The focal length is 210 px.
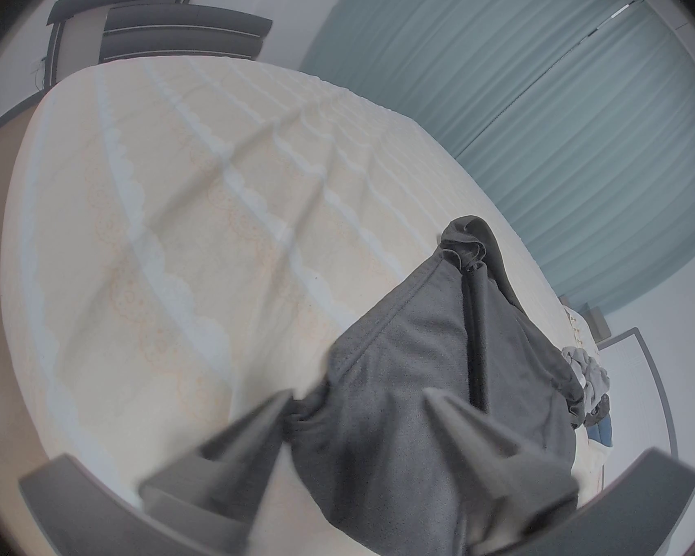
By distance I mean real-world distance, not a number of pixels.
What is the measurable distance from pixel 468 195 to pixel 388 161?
1.320ft

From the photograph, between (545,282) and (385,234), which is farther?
(545,282)

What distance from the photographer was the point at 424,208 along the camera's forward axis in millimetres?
284

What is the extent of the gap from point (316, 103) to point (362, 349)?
1.288ft

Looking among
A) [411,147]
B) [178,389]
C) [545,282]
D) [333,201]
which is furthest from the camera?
[545,282]

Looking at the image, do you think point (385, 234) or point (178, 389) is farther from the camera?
point (385, 234)

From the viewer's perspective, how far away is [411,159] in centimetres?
40.3

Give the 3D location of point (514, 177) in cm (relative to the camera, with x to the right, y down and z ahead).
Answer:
(106.9, -66.8, 105.9)

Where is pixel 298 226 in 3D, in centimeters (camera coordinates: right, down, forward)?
(-3.5, -3.6, 14.6)

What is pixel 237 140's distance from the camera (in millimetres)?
155

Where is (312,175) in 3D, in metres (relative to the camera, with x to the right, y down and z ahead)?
(-0.032, -0.093, 0.181)

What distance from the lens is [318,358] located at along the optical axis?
106 millimetres

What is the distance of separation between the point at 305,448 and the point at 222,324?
0.070 m

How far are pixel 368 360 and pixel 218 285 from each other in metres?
0.090

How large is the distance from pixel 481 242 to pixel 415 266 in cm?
10.5

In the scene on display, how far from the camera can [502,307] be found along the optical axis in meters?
0.249

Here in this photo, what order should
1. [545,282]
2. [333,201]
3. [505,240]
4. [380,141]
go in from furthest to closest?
[545,282] > [505,240] > [380,141] > [333,201]

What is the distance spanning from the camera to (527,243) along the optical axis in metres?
1.178

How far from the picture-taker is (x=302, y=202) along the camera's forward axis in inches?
6.25

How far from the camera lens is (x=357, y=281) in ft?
0.488

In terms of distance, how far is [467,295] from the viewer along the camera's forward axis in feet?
0.689

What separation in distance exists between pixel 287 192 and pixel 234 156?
0.174ft

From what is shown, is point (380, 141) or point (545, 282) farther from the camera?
point (545, 282)
